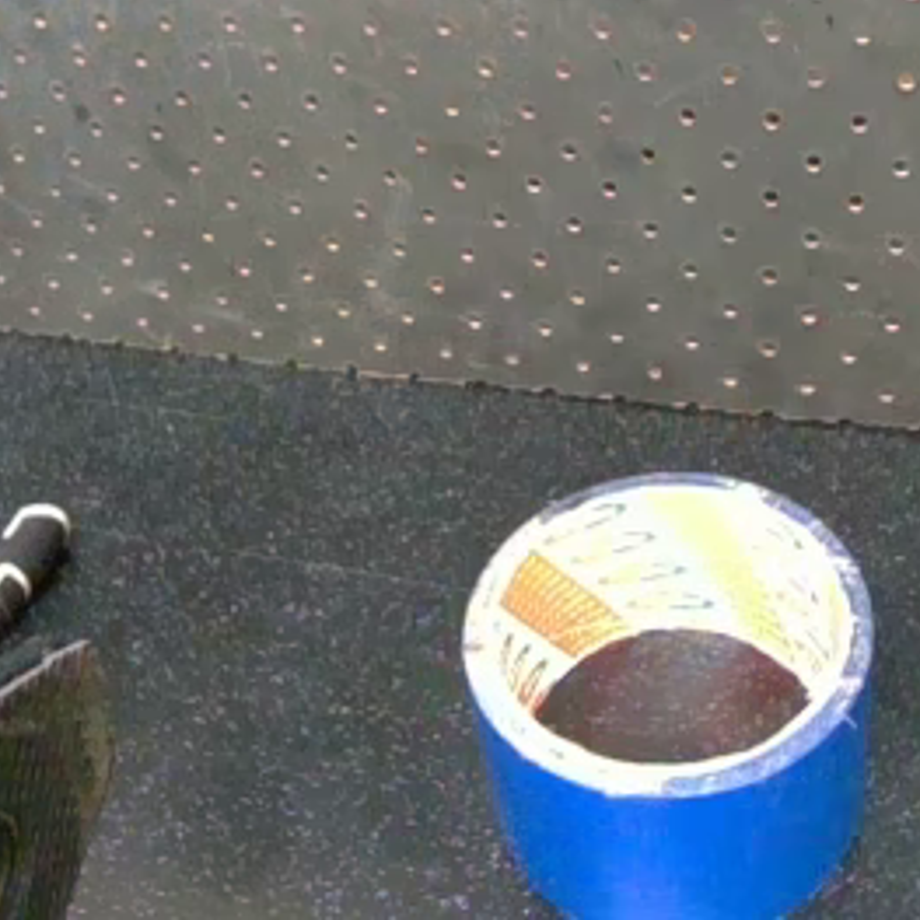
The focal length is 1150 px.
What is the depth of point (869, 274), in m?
0.360
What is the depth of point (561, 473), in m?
0.373
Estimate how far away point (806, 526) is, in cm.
26.7
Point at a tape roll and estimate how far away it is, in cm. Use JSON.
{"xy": [715, 834], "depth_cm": 21.9}
